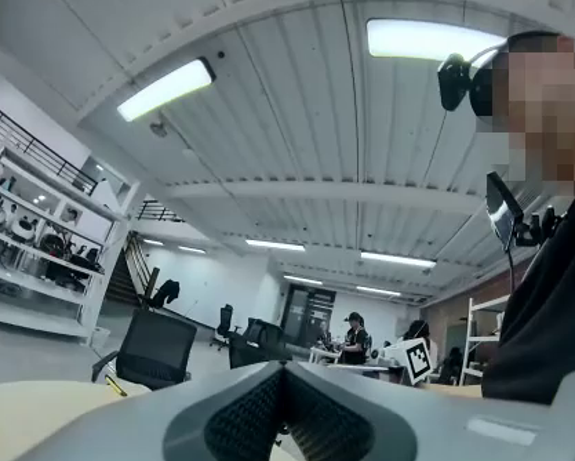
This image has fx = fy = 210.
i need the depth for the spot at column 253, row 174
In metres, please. 2.80
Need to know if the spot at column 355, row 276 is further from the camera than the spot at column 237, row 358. yes
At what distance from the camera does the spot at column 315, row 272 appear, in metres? 4.88
